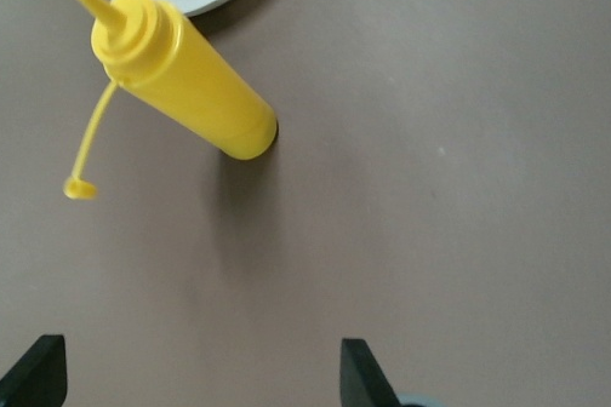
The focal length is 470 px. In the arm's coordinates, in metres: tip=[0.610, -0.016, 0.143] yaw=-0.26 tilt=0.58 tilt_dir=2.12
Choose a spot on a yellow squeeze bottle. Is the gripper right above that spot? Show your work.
Yellow squeeze bottle: at (153, 53)
Where the gripper would land: (316, 330)
Offset right in the picture ≈ -0.029 m
Offset up in the picture ≈ 0.124 m
Picture right, in the arm's axes = (cos(yaw), sin(yaw)) = (cos(-0.26), sin(-0.26)) = (0.966, -0.257)
Picture up, in the arm's axes = (-sin(yaw), cos(yaw)) = (0.257, 0.966)
Move = offset right × picture right + offset up × picture up = -0.029 × (0.966, -0.257) + 0.124 × (0.257, 0.966) = (0.004, 0.127) m
Target = tip + move = (0.610, -0.016) + (0.004, 0.127) = (0.614, 0.111) m
Distance to move = √(0.004² + 0.127²) = 0.127 m
Lined up (within 0.02 m)? 0.127 ≥ 0.02, so no
